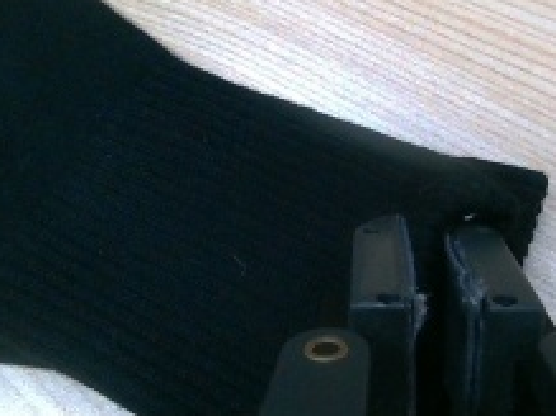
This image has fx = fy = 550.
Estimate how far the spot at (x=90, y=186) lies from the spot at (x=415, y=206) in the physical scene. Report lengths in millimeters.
About 65 millimetres
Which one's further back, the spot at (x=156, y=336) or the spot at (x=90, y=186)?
The spot at (x=90, y=186)
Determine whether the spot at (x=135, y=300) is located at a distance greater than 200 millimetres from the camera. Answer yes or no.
No
